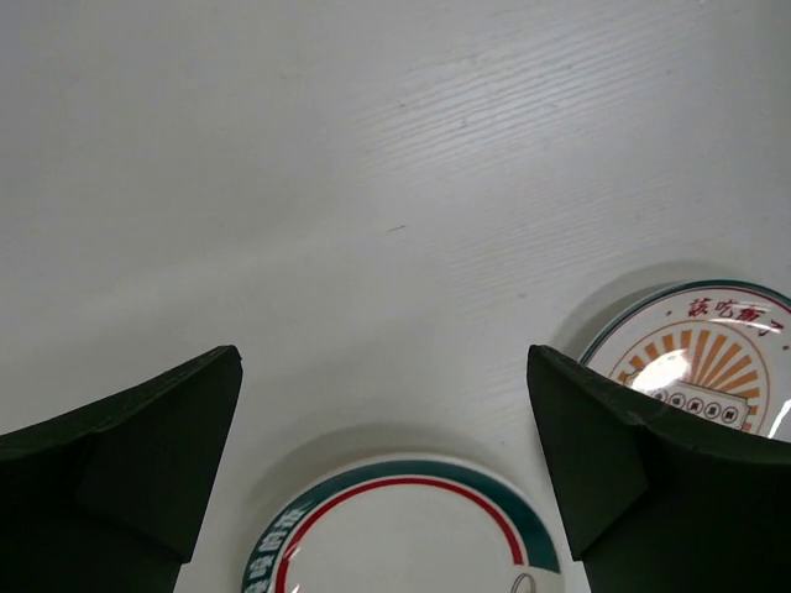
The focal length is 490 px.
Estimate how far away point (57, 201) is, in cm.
25.2
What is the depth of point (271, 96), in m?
0.250
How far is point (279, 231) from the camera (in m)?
0.263
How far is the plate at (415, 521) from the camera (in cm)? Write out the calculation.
True size: about 16.3 cm
Edge pixels: (270, 524), (543, 524)
Size in the image = 543 - 270 = 273 px
Depth = focal length * true size / size in the image = 490 * 16.3 / 273 = 29.3 cm
